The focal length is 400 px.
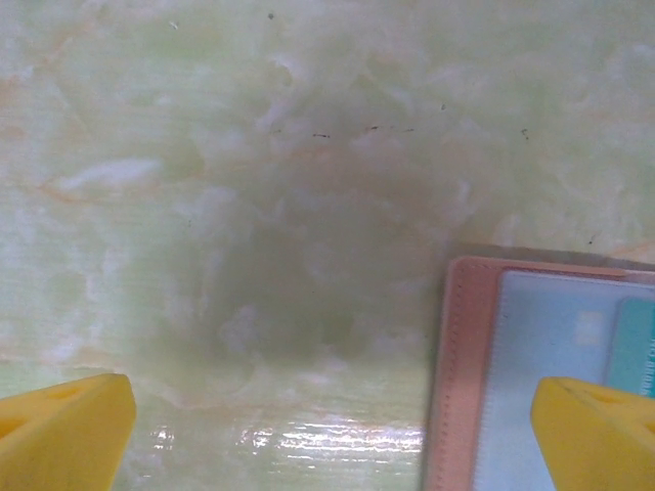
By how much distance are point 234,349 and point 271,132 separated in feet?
0.229

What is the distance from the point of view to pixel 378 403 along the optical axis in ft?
0.432

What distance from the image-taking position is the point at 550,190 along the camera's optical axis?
134mm

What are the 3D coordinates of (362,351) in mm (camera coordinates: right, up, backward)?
(11, -35, -131)

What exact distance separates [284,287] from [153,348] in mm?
45

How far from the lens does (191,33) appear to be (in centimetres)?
12.4

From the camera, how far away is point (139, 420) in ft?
0.415

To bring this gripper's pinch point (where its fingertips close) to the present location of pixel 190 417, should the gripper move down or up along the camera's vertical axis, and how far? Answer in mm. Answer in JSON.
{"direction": "down", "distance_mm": 25}

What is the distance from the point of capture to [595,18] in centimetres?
13.3

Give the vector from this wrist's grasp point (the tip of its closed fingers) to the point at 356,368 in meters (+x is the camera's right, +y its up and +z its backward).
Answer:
(0.008, -0.010, -0.036)

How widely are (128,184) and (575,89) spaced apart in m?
0.149

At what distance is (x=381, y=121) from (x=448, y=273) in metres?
0.054

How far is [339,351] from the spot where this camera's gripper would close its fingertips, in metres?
0.035

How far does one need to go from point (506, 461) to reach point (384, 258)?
0.081m

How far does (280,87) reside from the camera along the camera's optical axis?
0.414 feet

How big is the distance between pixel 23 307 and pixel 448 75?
153mm

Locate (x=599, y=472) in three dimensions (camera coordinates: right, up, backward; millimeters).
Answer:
(49, -41, -72)

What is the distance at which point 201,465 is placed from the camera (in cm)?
12.8

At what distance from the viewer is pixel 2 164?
12.1cm

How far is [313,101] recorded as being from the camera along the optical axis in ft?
0.417

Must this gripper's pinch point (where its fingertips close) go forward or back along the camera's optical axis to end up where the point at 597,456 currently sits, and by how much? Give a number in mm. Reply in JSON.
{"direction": "back", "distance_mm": 22}

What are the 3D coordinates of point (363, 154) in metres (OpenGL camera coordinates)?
(0.012, 0.029, -0.129)
